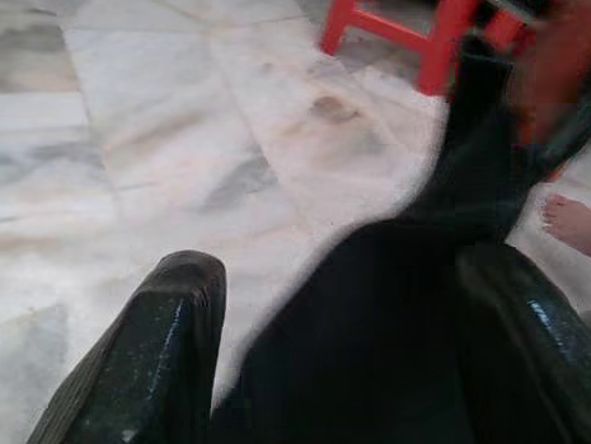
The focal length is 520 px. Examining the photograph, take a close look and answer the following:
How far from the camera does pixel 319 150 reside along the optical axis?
1.12 m

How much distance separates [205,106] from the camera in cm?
113.9

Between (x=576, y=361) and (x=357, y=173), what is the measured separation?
1052 mm

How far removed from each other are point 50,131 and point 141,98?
0.663 ft

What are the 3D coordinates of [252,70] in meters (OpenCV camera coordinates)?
(-0.103, -0.360, 1.233)

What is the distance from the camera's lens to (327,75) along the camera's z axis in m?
1.27

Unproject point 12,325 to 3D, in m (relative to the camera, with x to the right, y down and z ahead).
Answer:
(-0.449, 0.163, 0.799)

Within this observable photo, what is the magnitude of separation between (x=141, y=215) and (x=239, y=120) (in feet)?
1.06

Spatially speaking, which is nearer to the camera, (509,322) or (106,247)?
(509,322)

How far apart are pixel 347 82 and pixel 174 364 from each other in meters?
1.27

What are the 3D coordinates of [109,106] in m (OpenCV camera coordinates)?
(-0.393, -0.244, 1.090)

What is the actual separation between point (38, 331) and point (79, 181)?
0.988ft

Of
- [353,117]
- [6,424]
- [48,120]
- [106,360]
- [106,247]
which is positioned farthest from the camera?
[353,117]

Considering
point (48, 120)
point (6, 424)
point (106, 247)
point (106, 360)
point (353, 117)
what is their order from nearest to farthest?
point (106, 360), point (6, 424), point (106, 247), point (48, 120), point (353, 117)

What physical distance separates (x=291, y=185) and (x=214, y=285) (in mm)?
969

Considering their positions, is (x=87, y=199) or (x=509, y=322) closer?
(x=509, y=322)

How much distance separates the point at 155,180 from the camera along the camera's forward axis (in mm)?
999

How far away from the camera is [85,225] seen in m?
0.92

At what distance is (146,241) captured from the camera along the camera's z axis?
91.9 centimetres

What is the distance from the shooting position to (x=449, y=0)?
3.641 ft

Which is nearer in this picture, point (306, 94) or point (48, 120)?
point (48, 120)

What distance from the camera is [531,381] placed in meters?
0.06

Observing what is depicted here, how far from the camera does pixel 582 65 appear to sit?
0.380 ft
